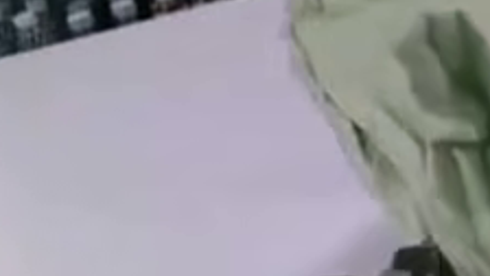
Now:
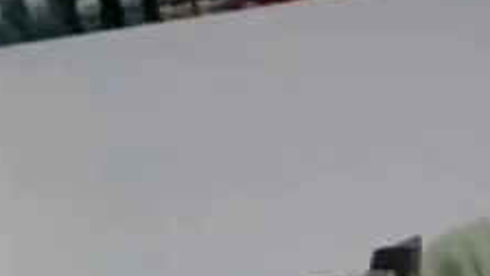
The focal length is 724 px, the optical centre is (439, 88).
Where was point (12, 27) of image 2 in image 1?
[2, 48]
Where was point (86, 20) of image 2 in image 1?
[78, 33]
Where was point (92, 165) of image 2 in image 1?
[22, 209]
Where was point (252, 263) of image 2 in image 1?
out of view
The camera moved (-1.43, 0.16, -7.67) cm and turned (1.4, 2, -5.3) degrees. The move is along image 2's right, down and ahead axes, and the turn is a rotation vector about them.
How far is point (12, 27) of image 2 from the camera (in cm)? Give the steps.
In image 1: (2, 48)
Lens distortion: too large to triangulate
Estimated depth ≈ 124.6 cm
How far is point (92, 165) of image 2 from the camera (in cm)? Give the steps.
In image 1: (22, 209)
Lens distortion: too large to triangulate
Estimated depth ≈ 39.0 cm
